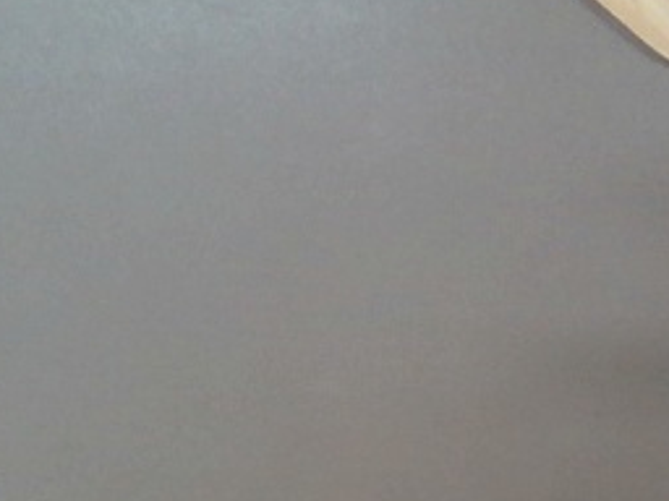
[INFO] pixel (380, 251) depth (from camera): 59.1 cm.
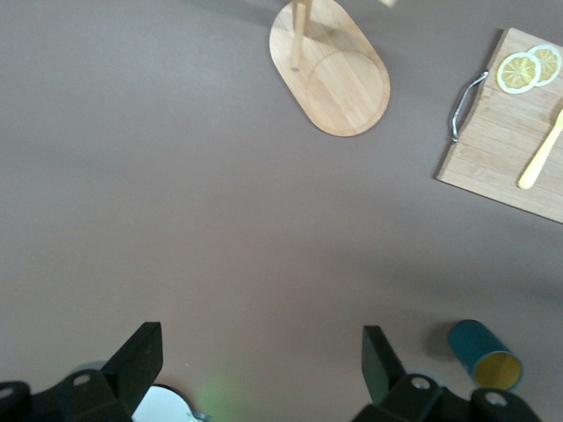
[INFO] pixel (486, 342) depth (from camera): 56.7 cm.
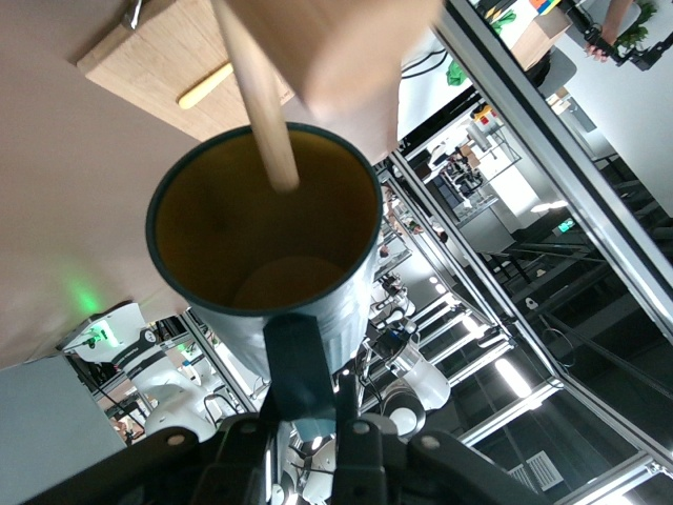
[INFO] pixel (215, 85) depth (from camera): 51.0 cm.
